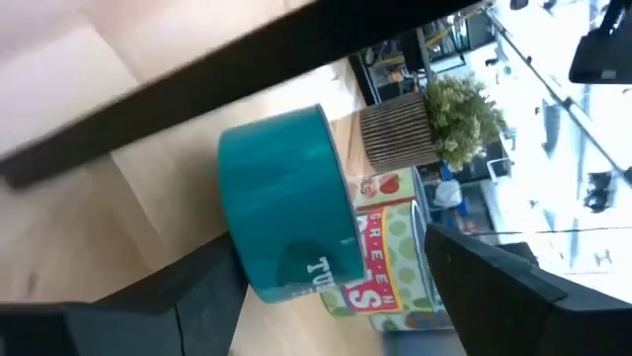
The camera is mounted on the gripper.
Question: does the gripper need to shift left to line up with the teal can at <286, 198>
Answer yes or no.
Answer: yes

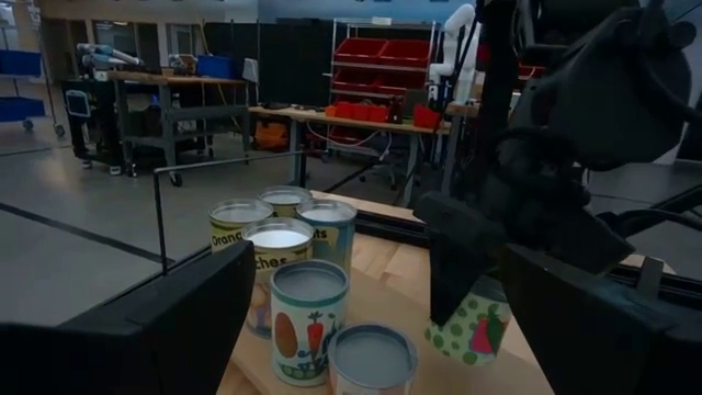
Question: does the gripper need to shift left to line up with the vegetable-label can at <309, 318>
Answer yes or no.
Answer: yes

